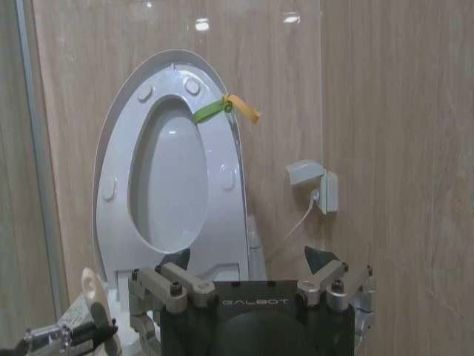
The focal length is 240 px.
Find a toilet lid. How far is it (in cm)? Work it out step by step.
Location: (168, 177)
Edges: (95, 167), (240, 160)
Apparent size = √((240 - 95)² + (167 - 160)²) = 145 px
Actual size ≈ 37.0 cm
Distance from the camera = focal length · actual size / apparent size = 240 · 37.0 / 145 = 61.2 cm
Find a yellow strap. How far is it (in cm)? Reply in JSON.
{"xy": [246, 109], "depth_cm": 57.8}
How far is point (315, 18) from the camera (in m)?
0.867
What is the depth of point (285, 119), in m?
0.900
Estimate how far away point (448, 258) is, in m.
0.356
